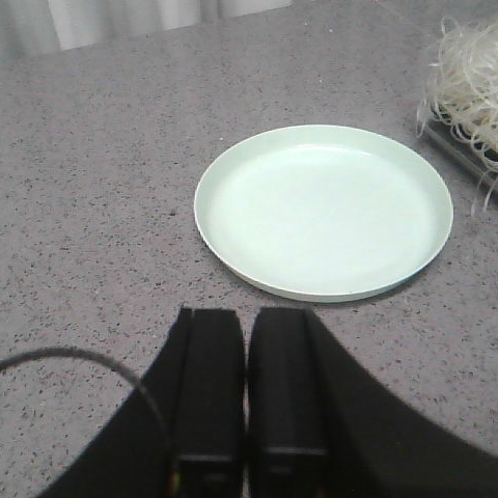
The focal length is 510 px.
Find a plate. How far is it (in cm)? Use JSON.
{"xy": [323, 213], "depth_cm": 38.6}
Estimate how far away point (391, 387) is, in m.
0.284
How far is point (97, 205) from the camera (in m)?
0.409
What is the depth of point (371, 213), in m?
0.383
